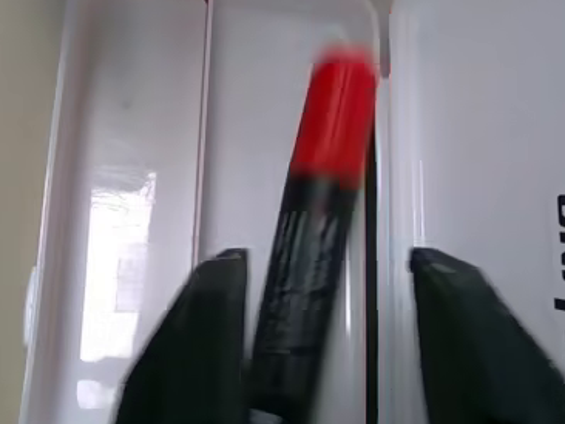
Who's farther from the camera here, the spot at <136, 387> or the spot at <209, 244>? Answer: the spot at <209, 244>
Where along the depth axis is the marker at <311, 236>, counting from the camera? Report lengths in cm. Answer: 14.9 centimeters
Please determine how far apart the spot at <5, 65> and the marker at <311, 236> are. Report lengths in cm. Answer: 9.8 centimeters
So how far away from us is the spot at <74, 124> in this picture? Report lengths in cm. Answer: 16.6 centimeters
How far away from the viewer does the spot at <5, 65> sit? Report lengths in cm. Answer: 16.9 centimeters
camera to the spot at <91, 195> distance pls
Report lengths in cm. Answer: 16.3 centimeters
